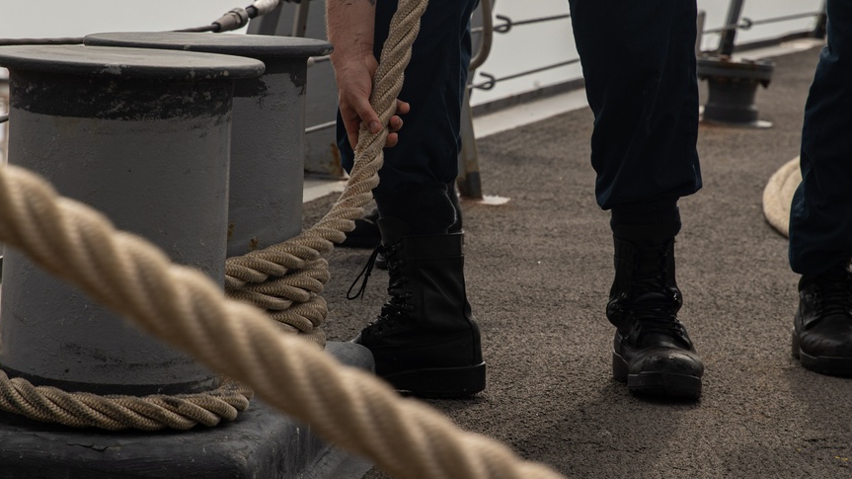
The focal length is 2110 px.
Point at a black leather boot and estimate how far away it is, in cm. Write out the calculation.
Location: (425, 318)
Edges: (401, 223), (439, 398)
Span in pixels = √((439 - 401)² + (398 - 223)²) = 179 px
Real span ≈ 25.9 cm
Distance = focal length · real span / span in pixels = 2110 · 25.9 / 179 = 305.3 cm
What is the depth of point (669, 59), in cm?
313.8
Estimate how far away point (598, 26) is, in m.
3.10
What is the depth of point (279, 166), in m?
3.00
